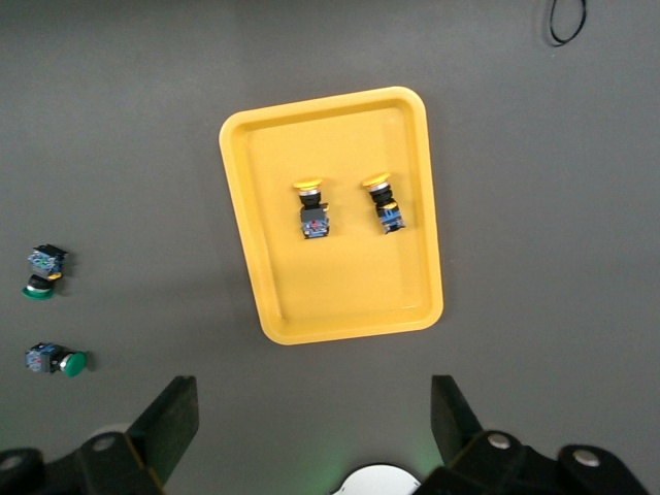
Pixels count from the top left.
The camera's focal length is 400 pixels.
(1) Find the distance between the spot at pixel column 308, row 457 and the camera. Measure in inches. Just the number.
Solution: 27.2
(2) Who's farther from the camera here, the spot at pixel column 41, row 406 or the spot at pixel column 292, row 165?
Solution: spot at pixel column 41, row 406
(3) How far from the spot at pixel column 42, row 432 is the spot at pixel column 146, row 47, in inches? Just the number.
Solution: 26.8
